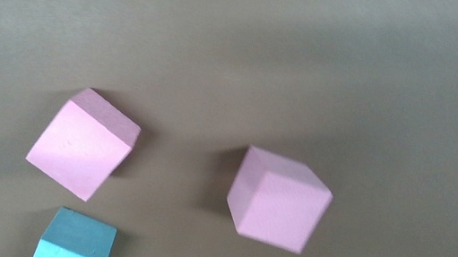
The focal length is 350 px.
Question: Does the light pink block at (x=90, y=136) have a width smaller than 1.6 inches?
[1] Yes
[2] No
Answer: [2]

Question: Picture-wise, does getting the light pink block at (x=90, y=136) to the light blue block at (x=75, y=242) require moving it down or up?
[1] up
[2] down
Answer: [2]

